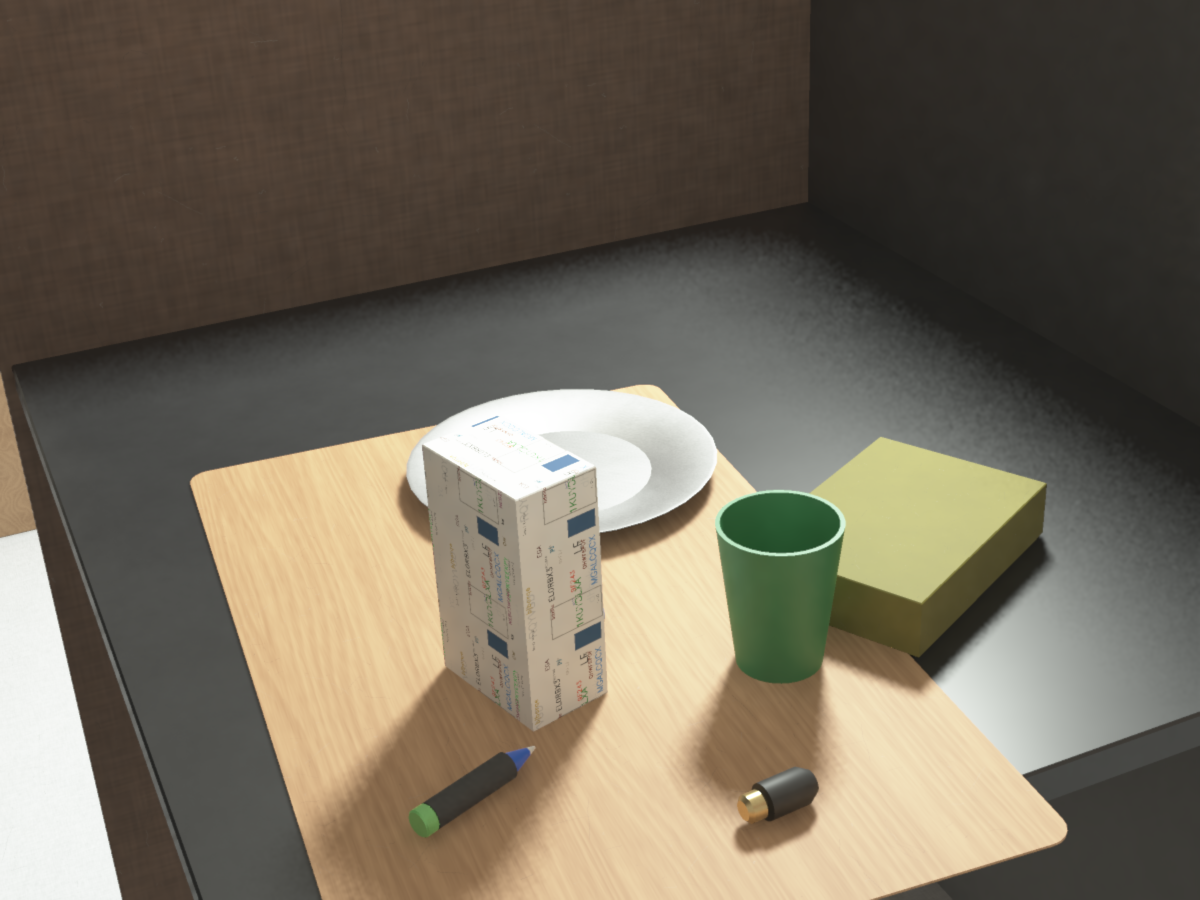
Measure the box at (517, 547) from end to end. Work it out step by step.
Physical size ≈ 19.8 cm
Edges: (504, 417), (537, 729)
Apparent size = √((537 - 504)² + (729 - 417)²) = 314 px
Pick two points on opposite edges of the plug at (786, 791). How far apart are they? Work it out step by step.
Physical size ≈ 5.0 cm
Edges: (739, 812), (816, 779)
Apparent size = √((816 - 739)² + (812 - 779)²) = 84 px
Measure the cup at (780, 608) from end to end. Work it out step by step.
Physical size ≈ 12.6 cm
Edges: (780, 490), (780, 683)
Apparent size = 683 - 490 = 193 px
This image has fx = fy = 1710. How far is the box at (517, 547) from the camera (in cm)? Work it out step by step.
Depth = focal length · physical size / apparent size = 1710 · 19.8 / 314 = 107.8 cm
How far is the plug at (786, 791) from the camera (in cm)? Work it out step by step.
Depth = focal length · physical size / apparent size = 1710 · 5.0 / 84 = 101.8 cm
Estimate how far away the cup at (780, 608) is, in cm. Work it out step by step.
Depth = focal length · physical size / apparent size = 1710 · 12.6 / 193 = 111.6 cm
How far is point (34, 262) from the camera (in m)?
1.593
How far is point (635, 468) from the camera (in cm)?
137.6
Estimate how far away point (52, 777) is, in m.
2.266
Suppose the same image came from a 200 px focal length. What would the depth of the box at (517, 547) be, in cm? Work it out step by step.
Depth = focal length · physical size / apparent size = 200 · 19.8 / 314 = 12.6 cm
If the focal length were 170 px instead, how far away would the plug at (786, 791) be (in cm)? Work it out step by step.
Depth = focal length · physical size / apparent size = 170 · 5.0 / 84 = 10.1 cm
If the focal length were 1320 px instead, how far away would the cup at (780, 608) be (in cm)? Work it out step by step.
Depth = focal length · physical size / apparent size = 1320 · 12.6 / 193 = 86.2 cm
